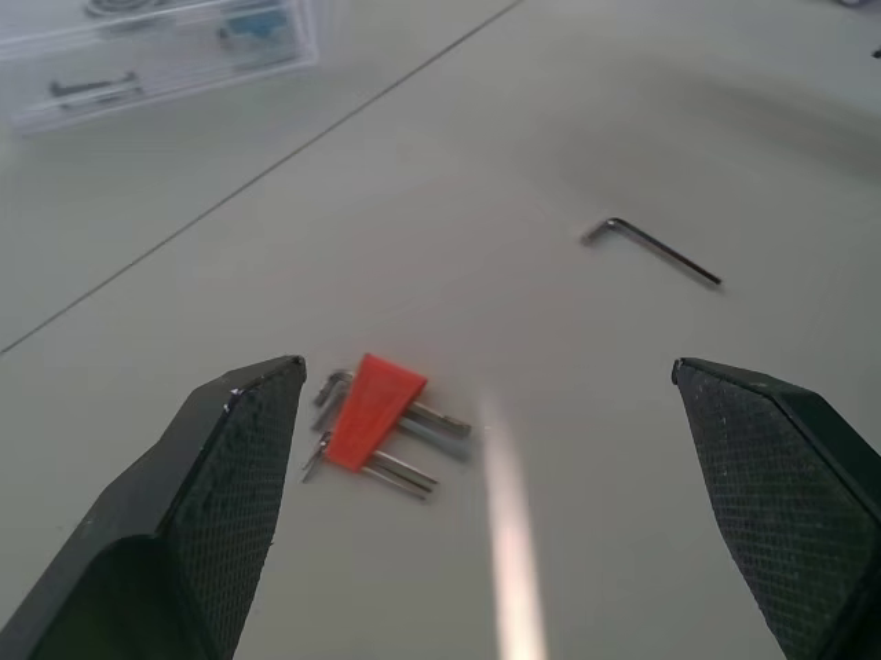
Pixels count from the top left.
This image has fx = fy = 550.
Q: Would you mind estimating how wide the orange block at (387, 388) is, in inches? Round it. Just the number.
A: 1
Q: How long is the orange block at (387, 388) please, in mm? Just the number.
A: 47
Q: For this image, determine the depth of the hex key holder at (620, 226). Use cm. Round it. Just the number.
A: 29
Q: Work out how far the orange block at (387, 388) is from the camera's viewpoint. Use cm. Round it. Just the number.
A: 23
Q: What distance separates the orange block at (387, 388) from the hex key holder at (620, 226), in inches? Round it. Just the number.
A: 6
